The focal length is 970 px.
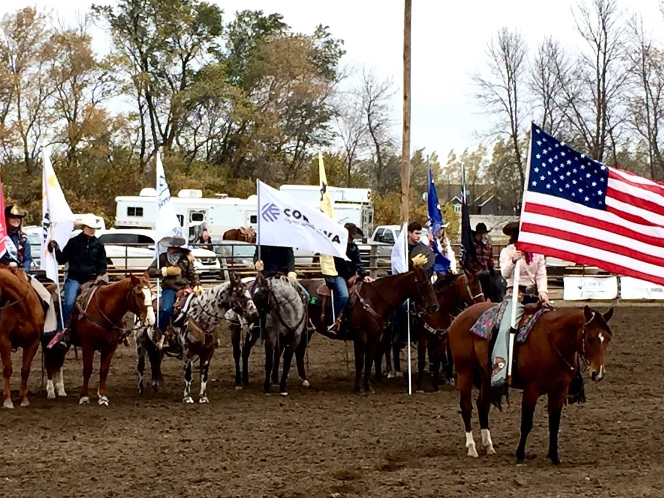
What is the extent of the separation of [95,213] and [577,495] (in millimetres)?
37341

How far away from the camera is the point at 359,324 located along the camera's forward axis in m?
13.3

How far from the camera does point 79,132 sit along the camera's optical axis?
146ft

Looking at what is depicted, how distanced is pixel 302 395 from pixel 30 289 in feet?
12.5

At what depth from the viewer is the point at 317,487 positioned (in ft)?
26.3

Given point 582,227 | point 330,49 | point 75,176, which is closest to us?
point 582,227

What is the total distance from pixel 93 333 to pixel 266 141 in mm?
40254

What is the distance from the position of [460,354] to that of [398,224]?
3916 cm

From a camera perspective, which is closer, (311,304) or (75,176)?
(311,304)

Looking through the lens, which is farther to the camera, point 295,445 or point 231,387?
point 231,387

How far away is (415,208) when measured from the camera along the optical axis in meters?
50.0

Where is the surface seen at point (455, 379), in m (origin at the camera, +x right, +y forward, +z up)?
(1.82, 14.34, -1.92)

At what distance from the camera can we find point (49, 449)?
949 cm

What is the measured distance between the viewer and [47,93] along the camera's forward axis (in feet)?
145

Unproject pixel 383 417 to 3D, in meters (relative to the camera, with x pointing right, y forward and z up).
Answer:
(0.61, 11.46, -1.97)

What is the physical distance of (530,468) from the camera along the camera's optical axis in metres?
8.65

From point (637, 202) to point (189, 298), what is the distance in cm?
595

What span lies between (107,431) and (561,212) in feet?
17.3

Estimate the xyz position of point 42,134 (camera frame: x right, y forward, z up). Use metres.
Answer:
(-13.30, 44.77, 5.25)

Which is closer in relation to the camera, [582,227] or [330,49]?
[582,227]

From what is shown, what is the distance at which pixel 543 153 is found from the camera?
358 inches

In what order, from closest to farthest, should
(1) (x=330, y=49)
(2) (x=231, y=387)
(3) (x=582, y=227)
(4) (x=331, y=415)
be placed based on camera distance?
(3) (x=582, y=227) → (4) (x=331, y=415) → (2) (x=231, y=387) → (1) (x=330, y=49)

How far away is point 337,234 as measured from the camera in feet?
42.9
